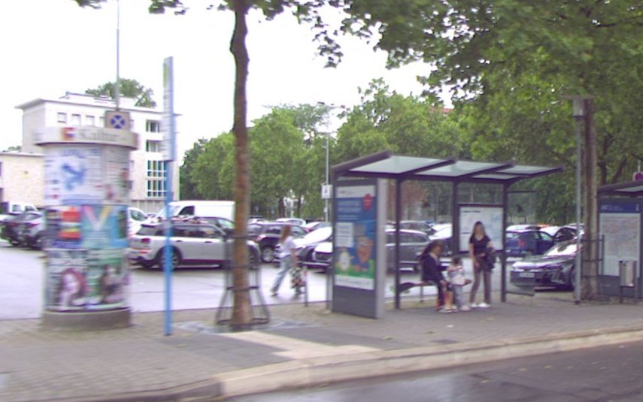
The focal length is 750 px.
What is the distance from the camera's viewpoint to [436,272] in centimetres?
1424

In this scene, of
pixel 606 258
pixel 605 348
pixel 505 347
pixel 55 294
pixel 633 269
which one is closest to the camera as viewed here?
pixel 505 347

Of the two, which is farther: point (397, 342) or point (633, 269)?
point (633, 269)

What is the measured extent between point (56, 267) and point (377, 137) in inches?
2356

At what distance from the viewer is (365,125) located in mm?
73815

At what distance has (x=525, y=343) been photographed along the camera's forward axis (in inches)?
378

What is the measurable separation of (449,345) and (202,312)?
5.94 meters

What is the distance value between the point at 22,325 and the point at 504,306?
8575 millimetres

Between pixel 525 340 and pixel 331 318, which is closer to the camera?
pixel 525 340

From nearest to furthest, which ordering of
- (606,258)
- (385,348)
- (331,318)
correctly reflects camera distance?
(385,348)
(331,318)
(606,258)

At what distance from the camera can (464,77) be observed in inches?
628

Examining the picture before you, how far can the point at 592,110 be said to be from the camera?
1613cm

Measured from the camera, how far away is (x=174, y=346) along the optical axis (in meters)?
9.23

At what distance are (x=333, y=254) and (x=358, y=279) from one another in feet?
2.63

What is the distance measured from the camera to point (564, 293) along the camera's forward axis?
17.7 m

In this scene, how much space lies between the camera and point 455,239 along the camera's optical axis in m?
15.3

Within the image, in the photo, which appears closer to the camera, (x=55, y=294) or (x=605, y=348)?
(x=605, y=348)

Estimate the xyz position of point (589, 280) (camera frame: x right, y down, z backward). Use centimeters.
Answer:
(612, 173, -1640)

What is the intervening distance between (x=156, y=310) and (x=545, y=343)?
7.62 meters

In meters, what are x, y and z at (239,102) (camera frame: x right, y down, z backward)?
(-1.23, -1.46, -11.82)

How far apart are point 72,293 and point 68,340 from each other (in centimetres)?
148

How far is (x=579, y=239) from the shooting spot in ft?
50.0

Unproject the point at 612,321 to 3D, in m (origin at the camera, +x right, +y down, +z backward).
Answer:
(4.64, 1.84, -11.39)
